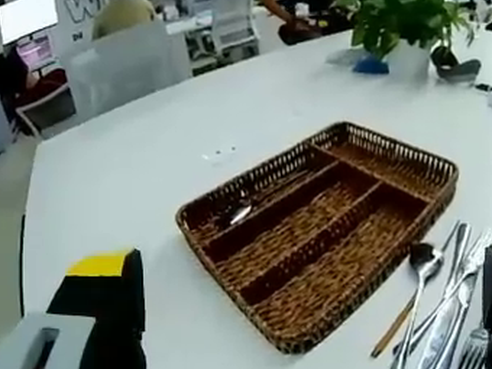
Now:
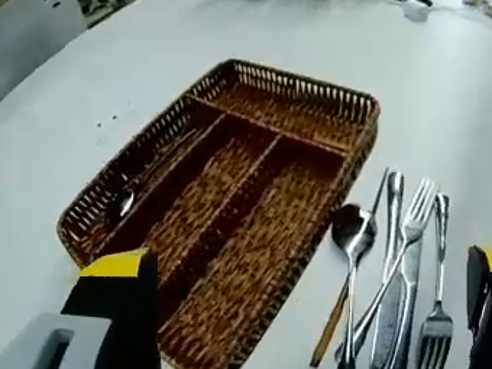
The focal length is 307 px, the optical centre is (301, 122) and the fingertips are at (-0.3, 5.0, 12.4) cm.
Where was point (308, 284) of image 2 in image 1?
[384, 293]
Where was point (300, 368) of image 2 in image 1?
[362, 355]
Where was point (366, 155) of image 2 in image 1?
[444, 208]
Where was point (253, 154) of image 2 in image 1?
[356, 194]
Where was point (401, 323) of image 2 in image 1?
[450, 335]
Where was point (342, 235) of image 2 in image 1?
[416, 262]
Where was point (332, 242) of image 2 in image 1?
[408, 265]
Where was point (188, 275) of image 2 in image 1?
[288, 271]
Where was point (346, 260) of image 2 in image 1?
[417, 279]
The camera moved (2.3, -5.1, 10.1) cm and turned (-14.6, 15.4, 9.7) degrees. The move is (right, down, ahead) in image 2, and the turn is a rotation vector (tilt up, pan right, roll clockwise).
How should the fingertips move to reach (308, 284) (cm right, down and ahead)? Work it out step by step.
In image 1: (384, 293)
Lens distortion: too large to triangulate
Depth by eye ≈ 26.2 cm
Right of the camera ≈ 0.7 cm
Down from the camera ≈ 15.3 cm
Offset = (right, down, depth) - fingertips = (0.7, 15.3, 26.2) - (-0.3, 5.0, 12.4) = (1.0, 10.3, 13.8) cm
Between the fingers? no
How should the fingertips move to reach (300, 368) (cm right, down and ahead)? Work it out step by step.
In image 1: (362, 355)
Lens distortion: too large to triangulate
Depth by eye ≈ 20.2 cm
Right of the camera ≈ -0.1 cm
Down from the camera ≈ 21.2 cm
Offset = (right, down, depth) - fingertips = (-0.1, 21.2, 20.2) - (-0.3, 5.0, 12.4) = (0.2, 16.2, 7.8) cm
Between the fingers? no
